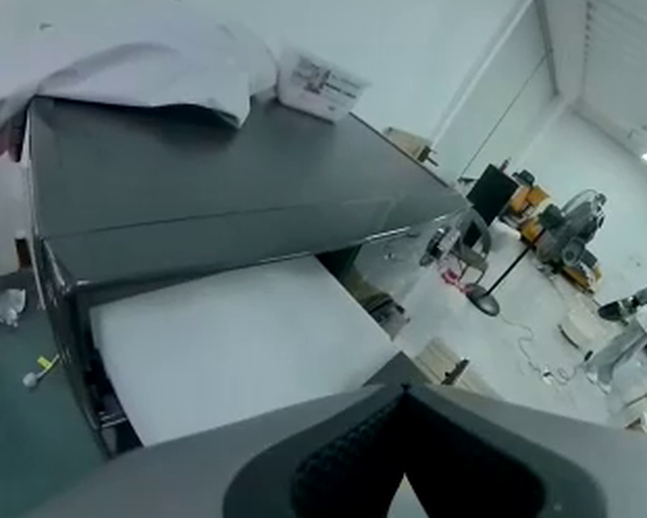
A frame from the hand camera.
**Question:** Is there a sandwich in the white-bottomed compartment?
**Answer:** No, there is no sandwich in it.

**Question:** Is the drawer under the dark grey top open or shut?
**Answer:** The drawer is open.

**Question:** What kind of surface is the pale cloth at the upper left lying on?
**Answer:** It is lying on the dark grey top of a piece of furniture.

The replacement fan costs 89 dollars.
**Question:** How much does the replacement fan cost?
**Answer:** 89 dollars

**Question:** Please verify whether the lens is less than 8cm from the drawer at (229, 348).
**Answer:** No.

